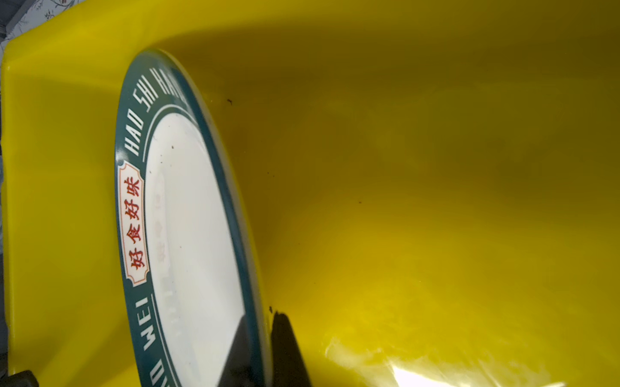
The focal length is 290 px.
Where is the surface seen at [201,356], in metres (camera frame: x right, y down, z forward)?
(-0.056, 0.077, 0.147)

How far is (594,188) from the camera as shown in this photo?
117 mm

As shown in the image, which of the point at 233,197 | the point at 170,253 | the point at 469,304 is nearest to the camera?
the point at 233,197

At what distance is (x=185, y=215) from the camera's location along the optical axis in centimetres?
14.9

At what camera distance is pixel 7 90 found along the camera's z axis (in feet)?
0.46

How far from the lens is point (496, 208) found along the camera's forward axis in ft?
0.42

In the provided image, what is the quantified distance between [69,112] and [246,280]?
0.611 feet

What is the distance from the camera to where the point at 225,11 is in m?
0.09

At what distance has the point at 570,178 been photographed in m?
0.12

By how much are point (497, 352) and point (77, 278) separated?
0.24m

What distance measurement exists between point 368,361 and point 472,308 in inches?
2.22

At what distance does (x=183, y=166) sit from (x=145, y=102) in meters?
0.04

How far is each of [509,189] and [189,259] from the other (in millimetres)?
150

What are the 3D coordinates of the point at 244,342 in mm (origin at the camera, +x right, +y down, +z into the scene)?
(-16, 32, 68)

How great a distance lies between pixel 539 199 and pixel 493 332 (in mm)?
54

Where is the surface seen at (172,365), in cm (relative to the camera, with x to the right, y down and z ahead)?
(-8.0, 9.2, 16.4)

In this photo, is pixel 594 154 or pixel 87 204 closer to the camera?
pixel 594 154

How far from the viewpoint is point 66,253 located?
0.18 meters

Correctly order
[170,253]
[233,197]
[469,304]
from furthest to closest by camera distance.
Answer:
[170,253] → [469,304] → [233,197]

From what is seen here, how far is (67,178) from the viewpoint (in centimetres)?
17.1

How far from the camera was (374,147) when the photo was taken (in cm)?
14.5

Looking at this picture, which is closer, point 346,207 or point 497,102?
point 497,102

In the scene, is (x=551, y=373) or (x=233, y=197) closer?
(x=233, y=197)
